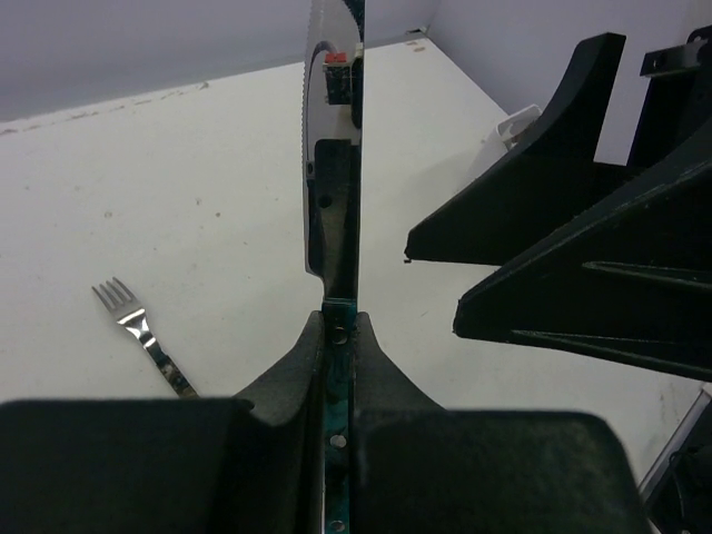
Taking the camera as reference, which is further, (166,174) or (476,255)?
(166,174)

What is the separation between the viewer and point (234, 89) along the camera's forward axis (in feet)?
1.93

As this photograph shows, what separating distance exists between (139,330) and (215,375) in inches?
3.02

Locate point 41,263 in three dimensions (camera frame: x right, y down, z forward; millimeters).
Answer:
(-299, -7, 399)

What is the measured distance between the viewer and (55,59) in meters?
0.49

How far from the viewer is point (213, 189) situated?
19.47 inches

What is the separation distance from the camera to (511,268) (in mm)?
120

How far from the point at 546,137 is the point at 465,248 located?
0.06 m

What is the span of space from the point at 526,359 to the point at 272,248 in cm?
31.4

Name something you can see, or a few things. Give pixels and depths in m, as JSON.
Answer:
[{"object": "fork", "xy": [142, 332], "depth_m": 0.381}, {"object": "knife", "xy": [332, 167], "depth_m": 0.121}]

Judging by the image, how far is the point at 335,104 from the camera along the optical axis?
0.12m

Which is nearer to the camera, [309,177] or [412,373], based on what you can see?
[309,177]

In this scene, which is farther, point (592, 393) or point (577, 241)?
point (592, 393)

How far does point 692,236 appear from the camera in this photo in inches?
4.28

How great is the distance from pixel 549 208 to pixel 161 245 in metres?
0.39

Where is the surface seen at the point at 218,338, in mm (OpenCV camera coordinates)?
(-136, 65, 409)

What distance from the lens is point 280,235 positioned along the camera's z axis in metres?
0.49

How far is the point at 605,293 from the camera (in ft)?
0.38
